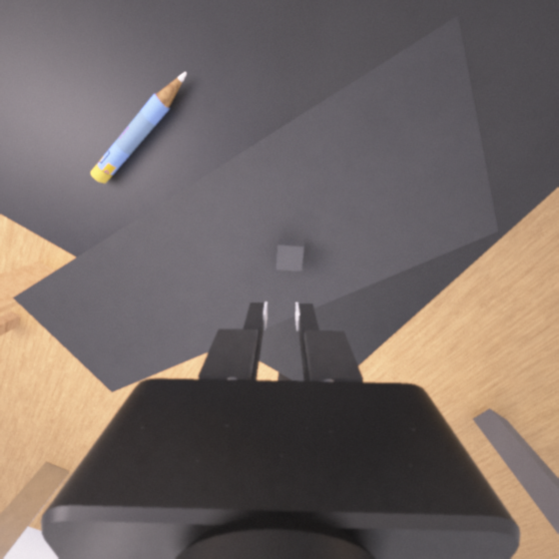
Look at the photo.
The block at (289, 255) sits 25 cm from the camera.
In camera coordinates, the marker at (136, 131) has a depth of 23 cm.
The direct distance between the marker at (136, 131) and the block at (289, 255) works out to 19 cm.
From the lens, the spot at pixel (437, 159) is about 24 cm away.
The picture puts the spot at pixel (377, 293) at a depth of 30 cm.
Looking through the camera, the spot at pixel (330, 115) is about 23 cm away.
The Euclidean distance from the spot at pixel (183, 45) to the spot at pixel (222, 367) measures 28 cm.
